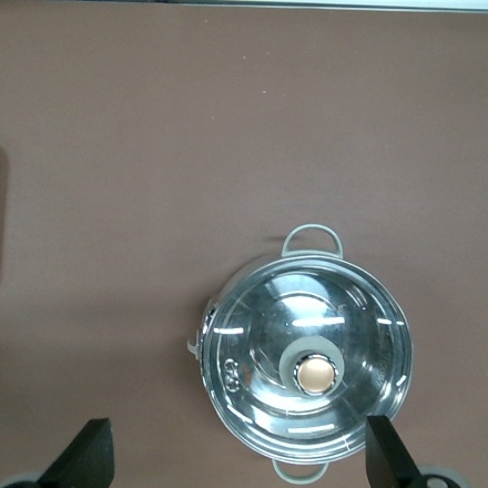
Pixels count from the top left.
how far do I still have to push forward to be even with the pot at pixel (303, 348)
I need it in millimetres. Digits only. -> 285
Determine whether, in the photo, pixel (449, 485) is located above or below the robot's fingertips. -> below
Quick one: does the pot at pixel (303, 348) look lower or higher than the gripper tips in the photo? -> higher
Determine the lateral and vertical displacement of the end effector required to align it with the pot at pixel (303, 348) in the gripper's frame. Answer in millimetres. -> right: 51 / down: 59
